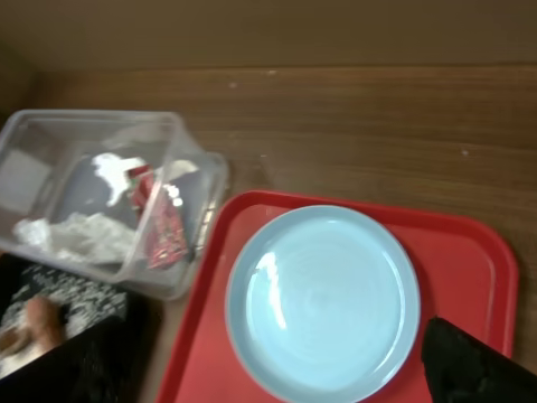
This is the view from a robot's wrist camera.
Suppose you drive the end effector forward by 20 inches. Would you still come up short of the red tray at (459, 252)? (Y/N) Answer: N.
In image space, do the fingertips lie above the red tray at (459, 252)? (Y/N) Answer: N.
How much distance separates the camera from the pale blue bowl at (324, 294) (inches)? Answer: 14.0 inches.
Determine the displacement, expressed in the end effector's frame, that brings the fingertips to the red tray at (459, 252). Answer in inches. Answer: 6.5 inches right, then 4.2 inches down, then 8.2 inches forward.
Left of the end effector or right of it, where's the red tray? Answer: Right.
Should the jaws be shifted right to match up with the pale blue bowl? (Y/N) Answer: Y.
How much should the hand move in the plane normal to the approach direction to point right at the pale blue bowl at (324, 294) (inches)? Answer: 1.9 inches right, then 6.3 inches down.
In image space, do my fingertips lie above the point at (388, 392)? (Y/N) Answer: Y.
